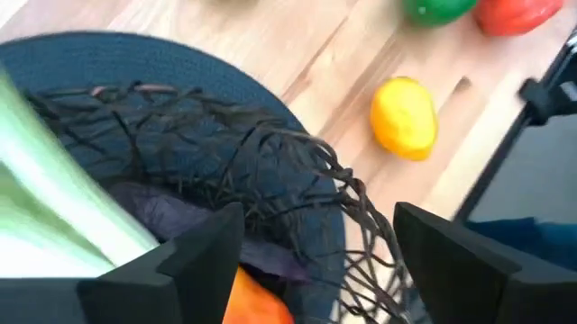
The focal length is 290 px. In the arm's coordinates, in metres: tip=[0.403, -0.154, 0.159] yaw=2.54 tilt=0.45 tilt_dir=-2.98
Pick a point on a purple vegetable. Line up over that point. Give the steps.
Purple vegetable: at (165, 214)
Spot straight below the gripper: (250, 182)
Offset right in the picture ≈ -0.062 m
Offset up in the picture ≈ -0.018 m
Picture right, in the arm's axes = (cos(yaw), sin(yaw)) = (cos(2.54), sin(2.54)) = (-0.824, 0.566)
Picture up, in the arm's axes = (-sin(yaw), cos(yaw)) = (-0.566, -0.824)
Move = offset right * picture right + offset up * picture up = -0.062 * (-0.824, 0.566) + (-0.018) * (-0.566, -0.824) = (0.061, -0.020) m
Goal = tip + move = (0.403, -0.154) + (0.061, -0.020) = (0.464, -0.174) m
Distance to move = sqrt(0.061^2 + (-0.020)^2) = 0.064 m
Already lined up (within 0.02 m)? 0.064 >= 0.02, so no
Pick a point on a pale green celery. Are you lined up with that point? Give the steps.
Pale green celery: at (47, 172)
Spot straight below the gripper: (250, 182)
Offset right in the picture ≈ -0.103 m
Offset up in the picture ≈ 0.016 m
Picture right, in the arm's axes = (cos(yaw), sin(yaw)) = (cos(2.54), sin(2.54)) = (-0.824, 0.566)
Picture up, in the arm's axes = (-sin(yaw), cos(yaw)) = (-0.566, -0.824)
Move = offset right * picture right + offset up * picture up = -0.103 * (-0.824, 0.566) + 0.016 * (-0.566, -0.824) = (0.076, -0.071) m
Goal = tip + move = (0.403, -0.154) + (0.076, -0.071) = (0.479, -0.225) m
Distance to move = sqrt(0.076^2 + (-0.071)^2) = 0.104 m
Lined up (within 0.02 m)? 0.104 >= 0.02, so no
